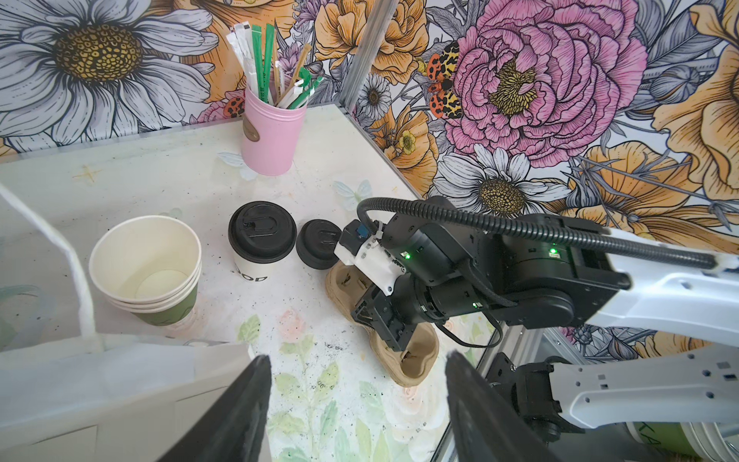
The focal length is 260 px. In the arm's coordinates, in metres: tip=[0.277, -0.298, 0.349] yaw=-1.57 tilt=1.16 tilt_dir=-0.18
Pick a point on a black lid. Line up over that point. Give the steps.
Black lid: pixel (263, 230)
Where the gripper would land: (259, 421)
Error right in the image ≈ -0.049 m
Error up in the image ≈ 0.189 m
Image right, in the arm's axes = (cos(yaw), sin(yaw)) = (cos(-1.57), sin(-1.57)) = (0.001, -1.000)
Image up, in the arm's axes = (-sin(yaw), cos(yaw)) = (1.000, 0.001)
Move = error right × image right + error up × image up = -0.049 × (0.001, -1.000) + 0.189 × (1.000, 0.001) = (0.189, 0.049) m
Goal = tip + move = (0.277, -0.298) + (0.189, 0.049) = (0.466, -0.249) m
Distance to move = √(0.189² + 0.049²) = 0.195 m
Lined up before the move (within 0.02 m)? 0.195 ≥ 0.02, so no
